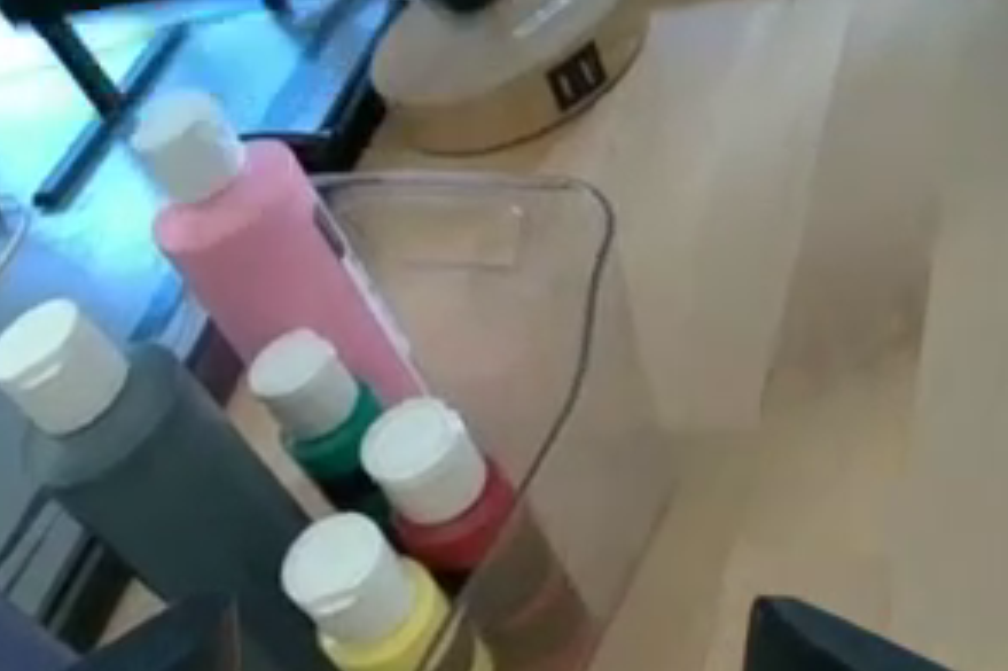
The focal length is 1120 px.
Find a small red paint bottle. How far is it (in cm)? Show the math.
Position in the image: (479, 545)
Opposite edges: (439, 574), (524, 510)
Span in the image = √((524 - 439)² + (574 - 510)²) = 106 px
True span ≈ 2.9 cm
Depth = focal length × true span / span in the image = 1120 × 2.9 / 106 = 30.6 cm
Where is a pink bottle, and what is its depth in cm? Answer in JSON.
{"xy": [249, 235], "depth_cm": 31.9}
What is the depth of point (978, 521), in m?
0.32
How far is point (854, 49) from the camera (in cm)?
47.3
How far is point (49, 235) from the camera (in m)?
2.71
